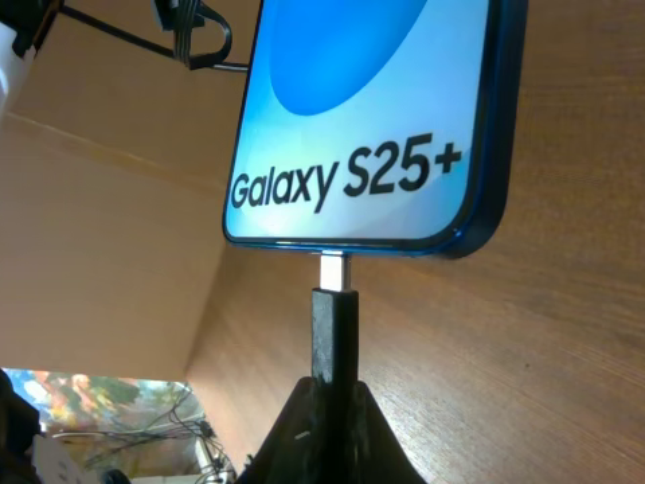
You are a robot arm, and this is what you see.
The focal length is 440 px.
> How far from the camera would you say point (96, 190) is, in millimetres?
It's about 736 mm away.
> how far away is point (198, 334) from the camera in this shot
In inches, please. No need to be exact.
About 35 in.
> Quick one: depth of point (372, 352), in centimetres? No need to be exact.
Estimated at 46 cm.
